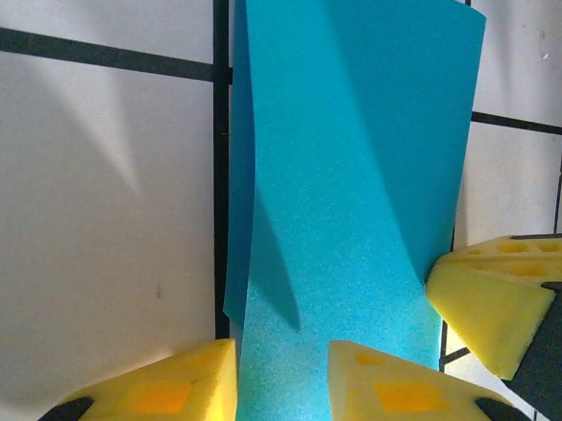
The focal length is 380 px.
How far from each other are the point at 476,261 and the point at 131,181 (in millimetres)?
116

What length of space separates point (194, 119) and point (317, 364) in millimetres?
79

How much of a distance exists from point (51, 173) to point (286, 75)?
2.33 inches

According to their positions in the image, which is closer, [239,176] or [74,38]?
[74,38]

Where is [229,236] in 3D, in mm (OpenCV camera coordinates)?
(-13, 6, 94)

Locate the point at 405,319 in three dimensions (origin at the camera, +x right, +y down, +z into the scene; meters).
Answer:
(0.045, 0.040, 0.137)

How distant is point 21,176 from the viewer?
0.226 ft

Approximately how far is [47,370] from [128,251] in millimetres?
28

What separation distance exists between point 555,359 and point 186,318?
0.106 m

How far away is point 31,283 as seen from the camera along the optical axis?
0.233ft

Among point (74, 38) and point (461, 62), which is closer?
point (74, 38)

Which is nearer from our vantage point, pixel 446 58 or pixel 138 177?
pixel 138 177

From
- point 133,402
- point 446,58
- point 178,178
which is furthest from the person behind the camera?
point 446,58

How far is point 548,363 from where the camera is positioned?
0.111 m

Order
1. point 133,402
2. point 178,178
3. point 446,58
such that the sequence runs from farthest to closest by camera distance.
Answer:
point 446,58 > point 178,178 > point 133,402

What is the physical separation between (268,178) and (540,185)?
163 mm

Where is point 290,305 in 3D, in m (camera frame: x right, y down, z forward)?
(0.003, 0.027, 0.106)

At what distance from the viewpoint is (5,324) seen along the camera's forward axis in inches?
2.73

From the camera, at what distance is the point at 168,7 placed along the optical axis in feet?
0.265

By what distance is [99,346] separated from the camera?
0.079m

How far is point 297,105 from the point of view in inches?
3.96

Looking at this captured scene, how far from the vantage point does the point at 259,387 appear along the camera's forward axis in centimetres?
10.3

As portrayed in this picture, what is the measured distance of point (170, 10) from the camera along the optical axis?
81 mm
